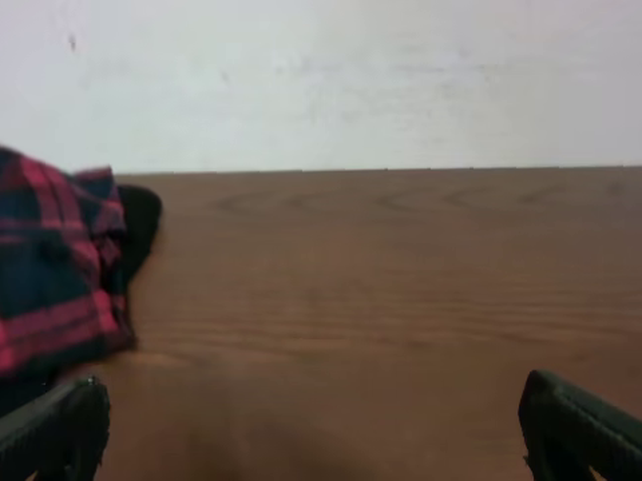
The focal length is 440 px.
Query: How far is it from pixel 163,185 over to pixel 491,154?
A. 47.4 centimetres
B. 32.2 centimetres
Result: A
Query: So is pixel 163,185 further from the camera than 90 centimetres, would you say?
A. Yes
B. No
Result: B
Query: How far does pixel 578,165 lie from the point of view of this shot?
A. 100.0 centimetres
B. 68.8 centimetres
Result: B
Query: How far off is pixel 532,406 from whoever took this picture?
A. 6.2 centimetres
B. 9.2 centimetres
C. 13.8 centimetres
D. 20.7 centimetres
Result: B
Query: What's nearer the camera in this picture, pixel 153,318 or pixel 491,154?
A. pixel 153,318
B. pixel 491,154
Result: A
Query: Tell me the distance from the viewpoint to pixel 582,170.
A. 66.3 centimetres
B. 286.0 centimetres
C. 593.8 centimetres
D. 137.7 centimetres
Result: A
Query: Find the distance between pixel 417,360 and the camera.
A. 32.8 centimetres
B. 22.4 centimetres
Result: A
